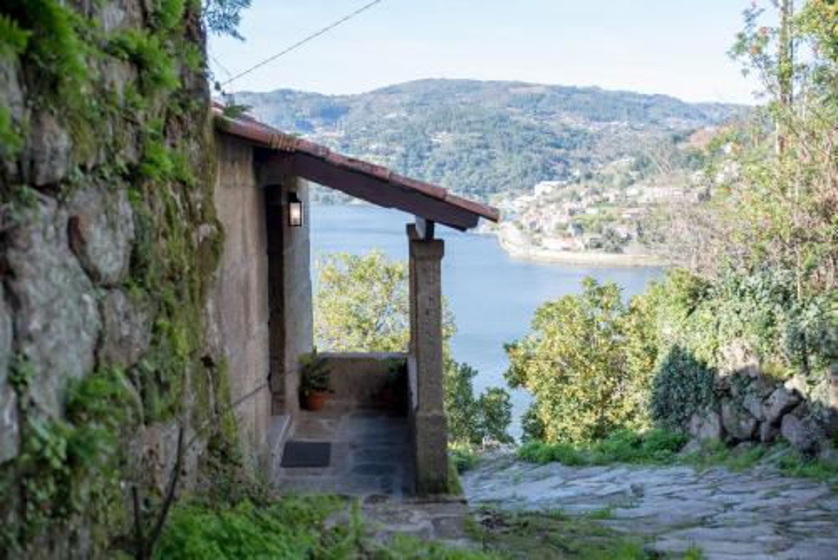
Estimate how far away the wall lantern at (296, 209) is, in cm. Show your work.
Edges: (295, 192), (295, 226)
Physical size ≈ 32.1 cm
Size in pixels = 226 − 192 = 34 px
Focal length ≈ 900 px
Depth = focal length × physical size / size in pixels = 900 × 32.1 / 34 = 849.7 cm
